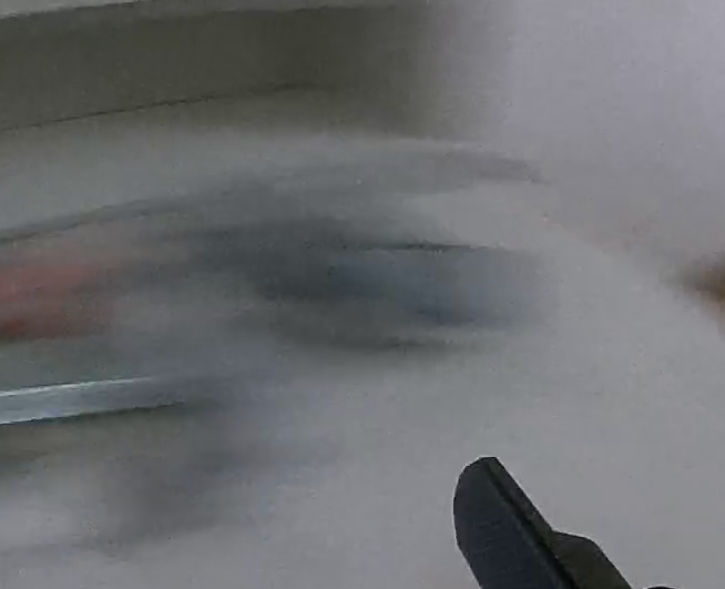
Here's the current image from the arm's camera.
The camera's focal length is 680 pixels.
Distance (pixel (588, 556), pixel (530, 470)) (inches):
7
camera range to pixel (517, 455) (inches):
10
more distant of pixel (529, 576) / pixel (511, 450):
pixel (511, 450)
